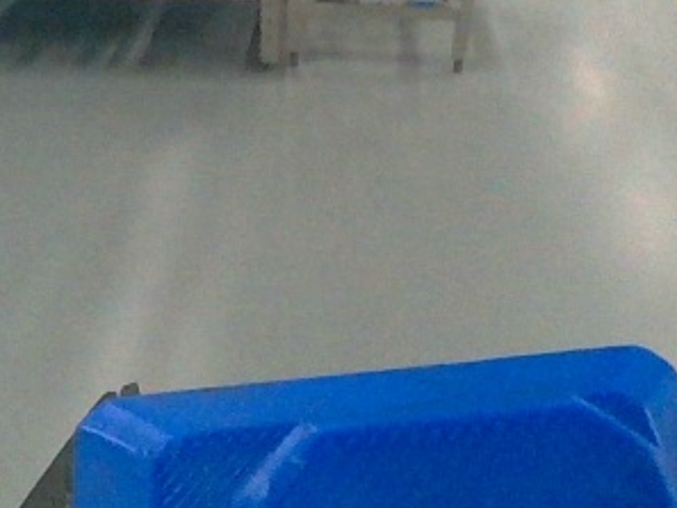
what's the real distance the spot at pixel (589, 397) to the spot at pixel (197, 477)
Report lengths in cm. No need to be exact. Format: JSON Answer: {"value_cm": 3}
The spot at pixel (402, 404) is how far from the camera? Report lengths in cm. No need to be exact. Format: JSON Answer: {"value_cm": 7}
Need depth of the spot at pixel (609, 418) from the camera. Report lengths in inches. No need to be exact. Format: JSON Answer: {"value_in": 3}
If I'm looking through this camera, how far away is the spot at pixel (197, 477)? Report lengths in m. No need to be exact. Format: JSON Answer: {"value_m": 0.07}
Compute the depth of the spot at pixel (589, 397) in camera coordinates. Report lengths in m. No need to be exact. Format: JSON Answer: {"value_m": 0.07}
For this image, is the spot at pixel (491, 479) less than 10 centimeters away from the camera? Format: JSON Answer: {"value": true}
